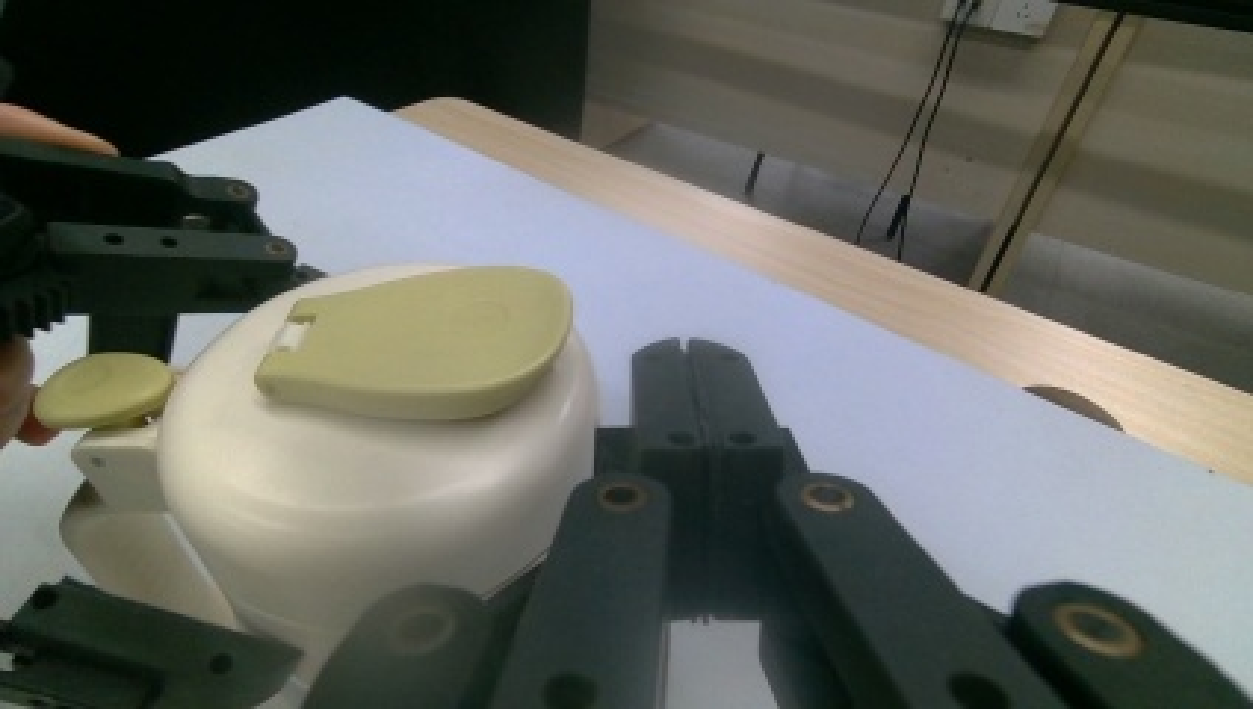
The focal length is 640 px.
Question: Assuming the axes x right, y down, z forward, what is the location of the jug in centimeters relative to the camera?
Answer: [-4.3, 1.7, 10.1]

